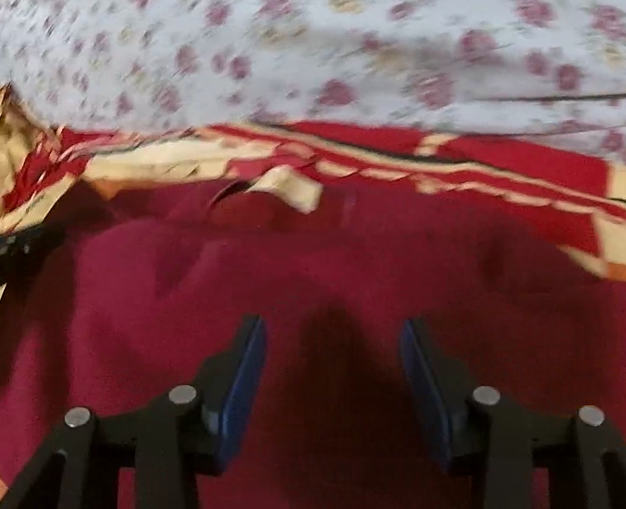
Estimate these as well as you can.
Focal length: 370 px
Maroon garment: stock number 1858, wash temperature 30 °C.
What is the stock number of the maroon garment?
The stock number of the maroon garment is 1858.
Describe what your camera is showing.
Two black gripper fingers are in front of a maroon garment lying on a red and cream patterned cloth, with a white floral fabric behind it.
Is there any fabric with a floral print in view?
Yes, there is fabric with a floral print at the top of the view.
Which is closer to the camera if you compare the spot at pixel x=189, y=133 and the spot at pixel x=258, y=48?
the spot at pixel x=258, y=48
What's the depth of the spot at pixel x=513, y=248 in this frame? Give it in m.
0.162 m
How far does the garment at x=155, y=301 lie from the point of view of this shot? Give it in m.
0.162 m
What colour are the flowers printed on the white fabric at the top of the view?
The flowers are mostly pink.
